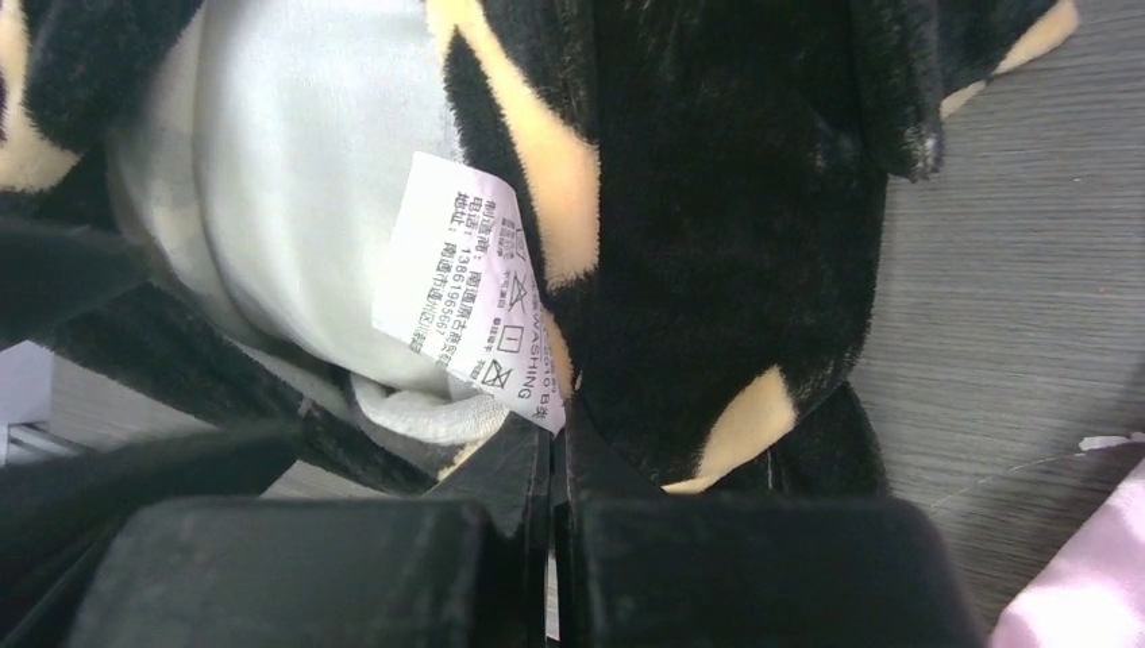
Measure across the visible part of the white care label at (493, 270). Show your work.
Actual size ≈ 4.4 cm
Opposite edges: (463, 381), (515, 195)
Size in the image = √((515 − 463)² + (381 − 195)²) = 193 px
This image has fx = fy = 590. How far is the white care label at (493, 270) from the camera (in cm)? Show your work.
Distance = focal length × actual size ÷ size in the image = 590 × 4.4 ÷ 193 = 13.5 cm
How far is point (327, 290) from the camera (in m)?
0.19
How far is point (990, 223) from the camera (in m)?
0.22
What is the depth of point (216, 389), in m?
0.22
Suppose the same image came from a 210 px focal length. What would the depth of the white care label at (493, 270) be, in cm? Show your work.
Distance = focal length × actual size ÷ size in the image = 210 × 4.4 ÷ 193 = 4.8 cm
